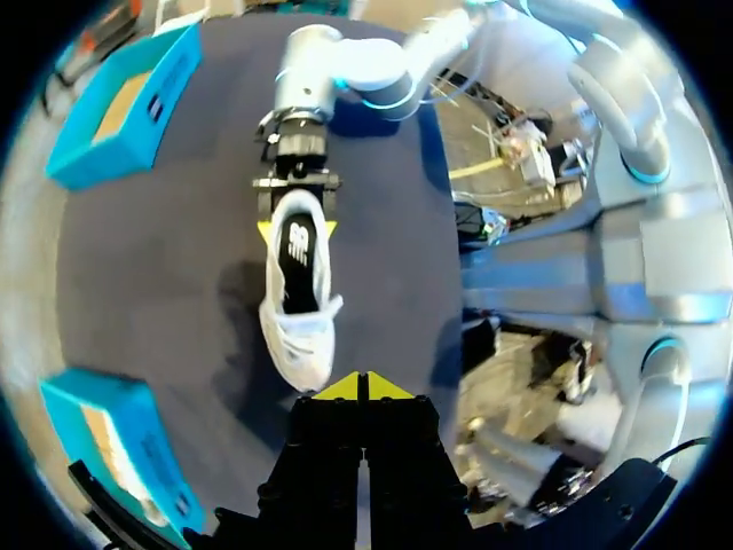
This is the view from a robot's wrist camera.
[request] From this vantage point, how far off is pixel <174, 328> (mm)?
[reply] ~314 millimeters.
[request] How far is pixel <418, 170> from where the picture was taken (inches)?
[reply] ~18.6 inches.
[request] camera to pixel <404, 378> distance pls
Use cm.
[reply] ~43.7 centimeters.
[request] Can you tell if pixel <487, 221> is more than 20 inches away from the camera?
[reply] Yes.
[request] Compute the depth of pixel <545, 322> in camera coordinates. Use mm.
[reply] ~586 millimeters.
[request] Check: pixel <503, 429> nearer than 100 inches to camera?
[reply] Yes.
